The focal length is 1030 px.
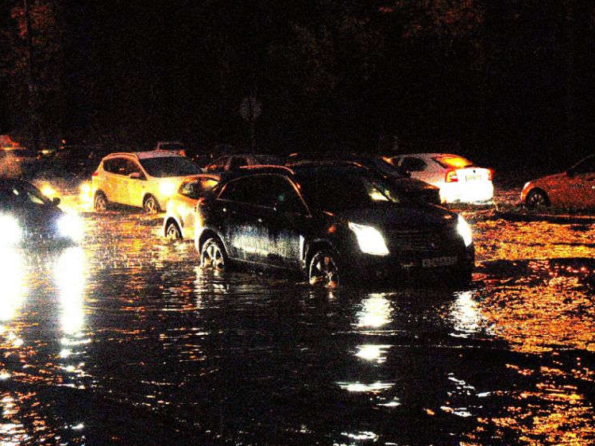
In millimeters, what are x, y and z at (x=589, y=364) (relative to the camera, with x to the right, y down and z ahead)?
(2391, 1163, 8372)

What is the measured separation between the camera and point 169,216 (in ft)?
66.2

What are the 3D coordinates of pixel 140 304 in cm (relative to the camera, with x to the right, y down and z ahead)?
(-189, 98, 1241)

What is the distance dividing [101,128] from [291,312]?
63.9 meters

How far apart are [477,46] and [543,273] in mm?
22435

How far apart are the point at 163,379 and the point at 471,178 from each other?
19174mm

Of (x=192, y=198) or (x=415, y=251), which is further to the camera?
(x=192, y=198)

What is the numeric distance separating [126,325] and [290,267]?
3114mm

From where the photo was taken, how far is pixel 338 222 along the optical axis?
12718mm

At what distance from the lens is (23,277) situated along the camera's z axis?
1529 cm

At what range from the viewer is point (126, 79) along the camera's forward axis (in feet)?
220

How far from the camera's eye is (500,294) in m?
12.2

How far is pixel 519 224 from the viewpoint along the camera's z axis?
2102cm

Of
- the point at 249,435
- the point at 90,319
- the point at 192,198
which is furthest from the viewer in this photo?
the point at 192,198

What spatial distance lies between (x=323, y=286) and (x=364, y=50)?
3098cm

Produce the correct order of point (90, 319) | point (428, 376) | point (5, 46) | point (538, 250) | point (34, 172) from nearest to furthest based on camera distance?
point (428, 376), point (90, 319), point (538, 250), point (34, 172), point (5, 46)

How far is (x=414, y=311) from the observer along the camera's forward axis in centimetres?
1122

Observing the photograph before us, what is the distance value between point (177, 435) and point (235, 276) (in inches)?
317

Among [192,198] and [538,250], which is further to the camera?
[192,198]

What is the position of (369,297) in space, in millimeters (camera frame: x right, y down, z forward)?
(861, 884, 12217)

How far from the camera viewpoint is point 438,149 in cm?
4607

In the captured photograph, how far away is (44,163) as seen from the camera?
38531mm

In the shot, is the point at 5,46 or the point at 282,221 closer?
the point at 282,221
